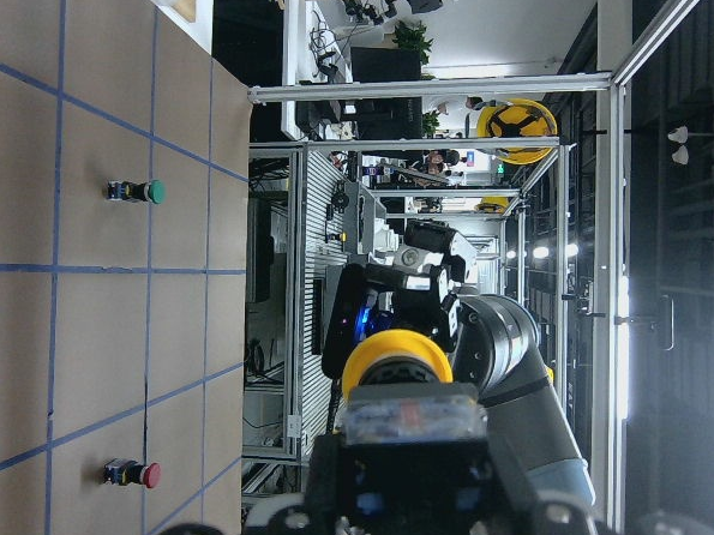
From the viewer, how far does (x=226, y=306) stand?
52.62 inches

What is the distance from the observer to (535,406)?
0.442 m

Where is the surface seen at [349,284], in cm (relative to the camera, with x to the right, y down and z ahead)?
(-0.5, 1.2, 39.7)

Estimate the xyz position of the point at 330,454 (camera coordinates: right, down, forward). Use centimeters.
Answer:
(-0.7, 4.8, 14.3)

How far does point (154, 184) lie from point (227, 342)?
554 millimetres

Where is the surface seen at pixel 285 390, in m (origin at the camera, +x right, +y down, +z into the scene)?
(-0.256, 0.438, 1.984)

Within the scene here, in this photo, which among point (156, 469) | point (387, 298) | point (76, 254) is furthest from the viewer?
point (156, 469)

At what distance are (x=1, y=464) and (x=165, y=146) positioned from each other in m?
0.591

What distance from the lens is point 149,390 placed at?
3.315ft

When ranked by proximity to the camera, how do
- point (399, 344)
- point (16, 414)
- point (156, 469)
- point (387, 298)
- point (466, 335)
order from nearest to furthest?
point (399, 344), point (466, 335), point (387, 298), point (16, 414), point (156, 469)

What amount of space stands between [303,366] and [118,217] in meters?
1.158

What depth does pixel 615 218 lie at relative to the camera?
4.973 feet

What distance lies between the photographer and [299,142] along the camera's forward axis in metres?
1.919

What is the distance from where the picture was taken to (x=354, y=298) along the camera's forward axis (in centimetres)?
39.1

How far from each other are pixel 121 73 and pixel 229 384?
769mm

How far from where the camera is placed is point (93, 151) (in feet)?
2.748

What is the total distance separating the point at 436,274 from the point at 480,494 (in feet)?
0.488

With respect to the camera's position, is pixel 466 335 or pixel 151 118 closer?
pixel 466 335

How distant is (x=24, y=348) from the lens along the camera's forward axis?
2.354ft

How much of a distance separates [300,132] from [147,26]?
985 mm

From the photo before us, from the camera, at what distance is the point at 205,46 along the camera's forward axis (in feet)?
4.165

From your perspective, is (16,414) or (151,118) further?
(151,118)

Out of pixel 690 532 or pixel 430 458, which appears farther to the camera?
pixel 430 458
